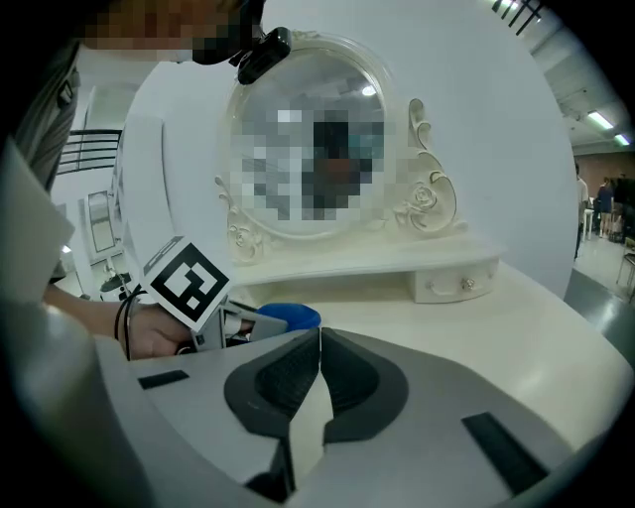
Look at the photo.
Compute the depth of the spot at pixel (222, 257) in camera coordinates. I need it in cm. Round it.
58 cm
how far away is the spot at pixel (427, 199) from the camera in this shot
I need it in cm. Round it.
26 cm
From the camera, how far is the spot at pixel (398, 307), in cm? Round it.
25 cm
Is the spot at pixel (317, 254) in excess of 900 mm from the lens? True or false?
False
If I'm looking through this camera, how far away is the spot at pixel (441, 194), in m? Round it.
0.25 m
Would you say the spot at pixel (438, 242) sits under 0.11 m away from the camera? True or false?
False
